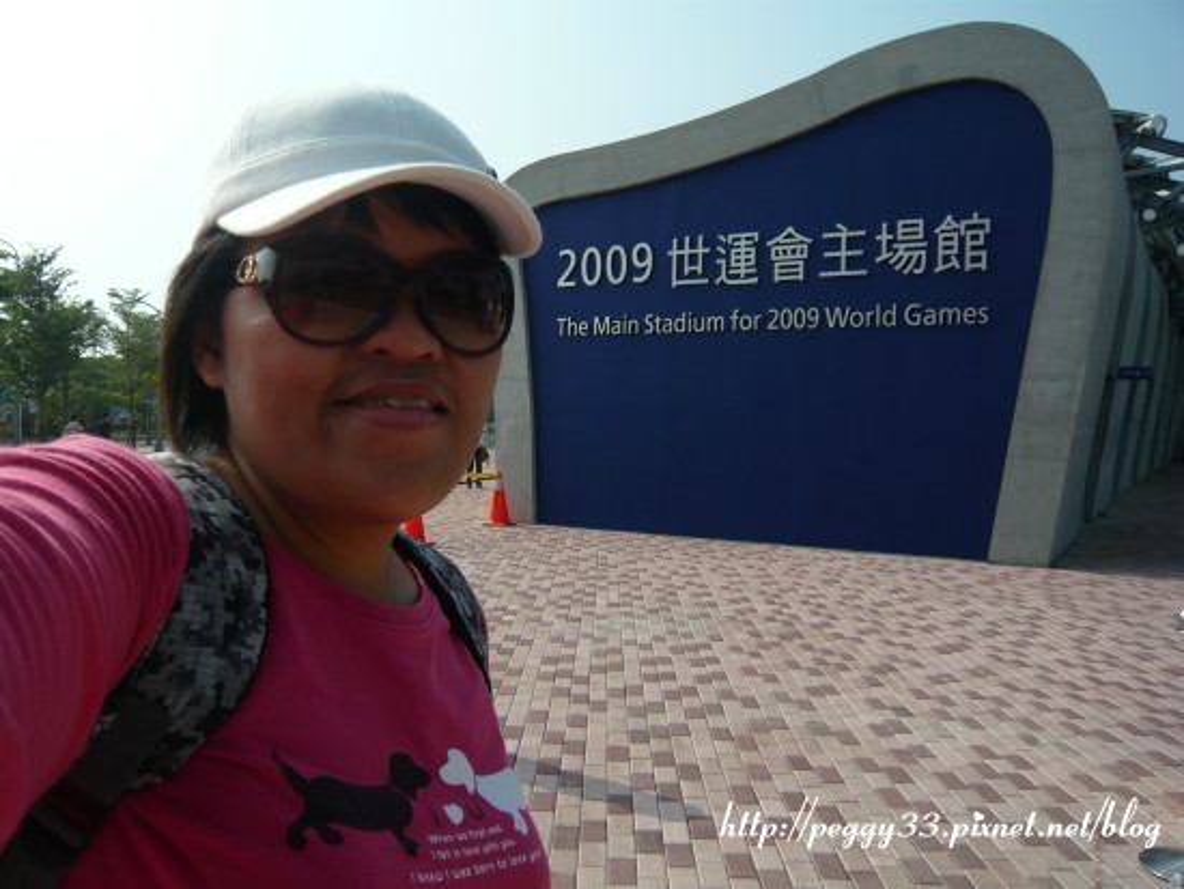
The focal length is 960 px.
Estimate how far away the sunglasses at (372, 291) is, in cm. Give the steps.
Edge pixels: (236, 282), (514, 302)
True span ≈ 15.6 cm
Span in pixels = √((514 − 236)² + (302 − 282)²) = 279 px
Depth = focal length × true span / span in pixels = 960 × 15.6 / 279 = 53.7 cm
